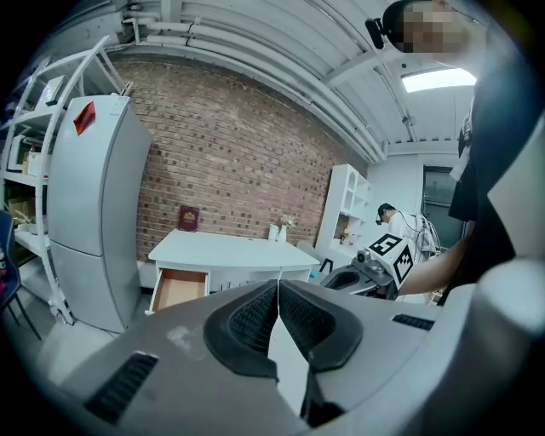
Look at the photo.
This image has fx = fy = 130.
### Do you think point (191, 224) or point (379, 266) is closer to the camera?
Looking at point (191, 224) and point (379, 266), what sits nearer the lens is point (379, 266).

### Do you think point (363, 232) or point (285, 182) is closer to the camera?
Looking at point (363, 232) and point (285, 182), what sits nearer the lens is point (285, 182).

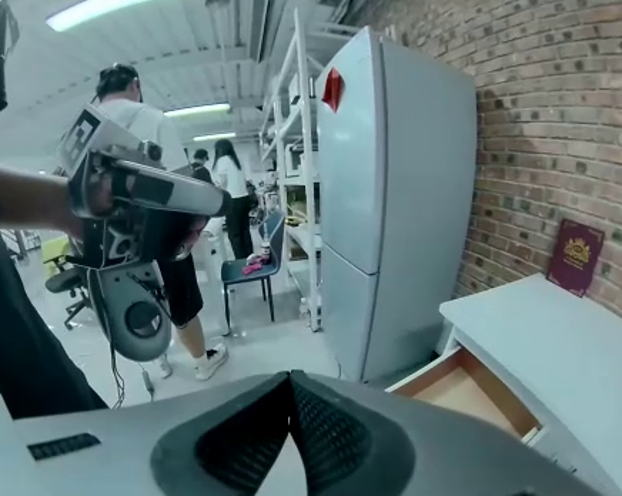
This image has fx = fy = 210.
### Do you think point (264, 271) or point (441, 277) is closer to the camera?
Looking at point (264, 271) and point (441, 277), what sits nearer the lens is point (441, 277).

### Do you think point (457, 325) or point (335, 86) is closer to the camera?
Looking at point (457, 325) and point (335, 86), what sits nearer the lens is point (457, 325).

